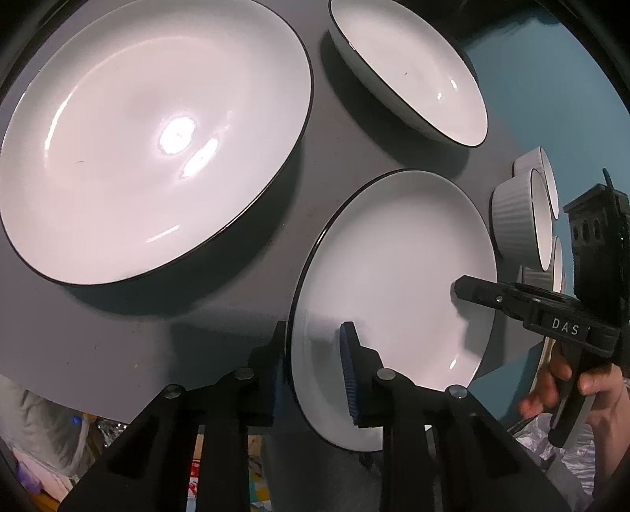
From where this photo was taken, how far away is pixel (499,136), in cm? 21 cm
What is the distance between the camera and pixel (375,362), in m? 0.08 m
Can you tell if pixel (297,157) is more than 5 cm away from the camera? yes
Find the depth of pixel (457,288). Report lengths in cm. 16 cm
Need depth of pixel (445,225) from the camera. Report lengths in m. 0.15 m
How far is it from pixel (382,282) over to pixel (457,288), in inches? 3 in
